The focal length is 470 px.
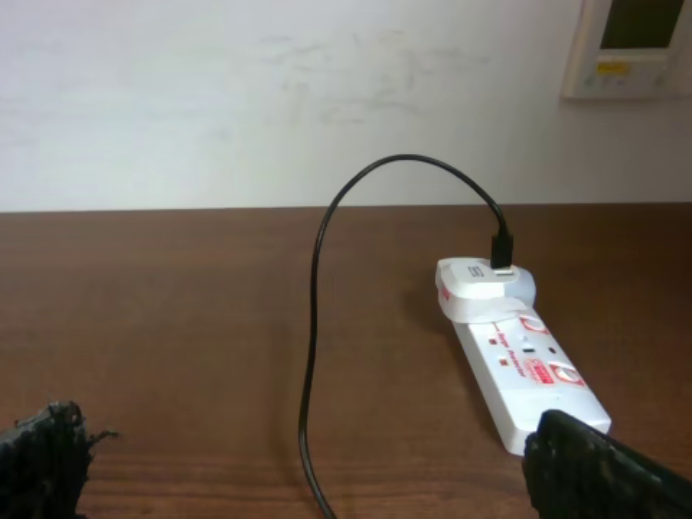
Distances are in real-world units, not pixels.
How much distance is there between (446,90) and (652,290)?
1.013ft

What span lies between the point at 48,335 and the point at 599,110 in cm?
65.7

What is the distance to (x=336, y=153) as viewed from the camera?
594mm

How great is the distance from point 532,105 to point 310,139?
0.276 meters

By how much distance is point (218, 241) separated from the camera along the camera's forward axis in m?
0.531

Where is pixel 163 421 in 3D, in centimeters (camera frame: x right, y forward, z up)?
(-12.2, 30.4, -10.8)

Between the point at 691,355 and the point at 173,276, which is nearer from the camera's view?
the point at 691,355

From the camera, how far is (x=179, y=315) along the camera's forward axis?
1.344 ft

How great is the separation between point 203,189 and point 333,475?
42.9cm

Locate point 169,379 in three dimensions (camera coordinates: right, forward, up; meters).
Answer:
(-0.132, 0.339, -0.089)

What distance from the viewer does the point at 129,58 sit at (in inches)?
20.25

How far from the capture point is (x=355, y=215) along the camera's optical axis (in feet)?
1.988

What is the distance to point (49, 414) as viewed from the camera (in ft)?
0.264

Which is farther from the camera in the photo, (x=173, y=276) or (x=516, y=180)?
(x=516, y=180)

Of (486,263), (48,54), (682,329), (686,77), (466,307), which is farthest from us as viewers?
(686,77)

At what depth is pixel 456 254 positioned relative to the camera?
52.4cm

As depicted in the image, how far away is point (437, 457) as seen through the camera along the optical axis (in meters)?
0.293
